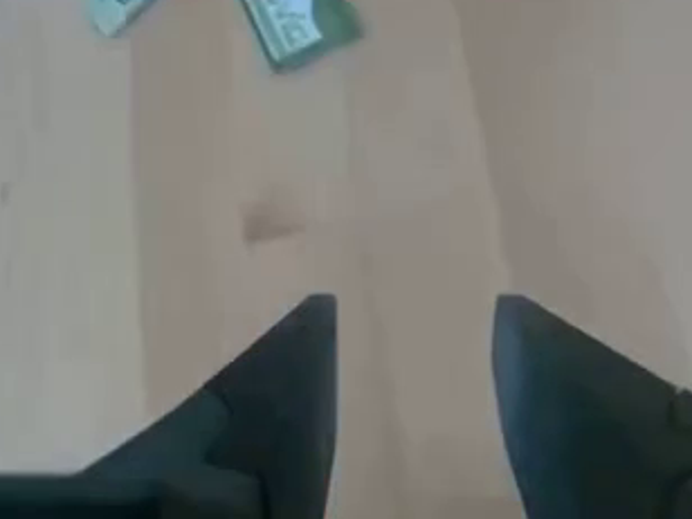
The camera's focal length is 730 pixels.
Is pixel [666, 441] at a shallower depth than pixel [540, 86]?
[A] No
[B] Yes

[B]

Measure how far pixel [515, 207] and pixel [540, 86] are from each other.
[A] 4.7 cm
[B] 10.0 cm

[A]

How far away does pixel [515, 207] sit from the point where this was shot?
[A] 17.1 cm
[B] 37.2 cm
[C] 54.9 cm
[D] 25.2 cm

[D]

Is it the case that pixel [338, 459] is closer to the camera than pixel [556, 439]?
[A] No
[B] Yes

[A]

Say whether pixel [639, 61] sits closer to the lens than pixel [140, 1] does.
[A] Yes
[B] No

[A]

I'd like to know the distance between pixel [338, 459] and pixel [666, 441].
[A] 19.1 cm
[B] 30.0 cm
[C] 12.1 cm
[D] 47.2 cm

[A]

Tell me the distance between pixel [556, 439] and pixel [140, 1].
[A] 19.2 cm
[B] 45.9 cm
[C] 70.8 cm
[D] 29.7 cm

[D]

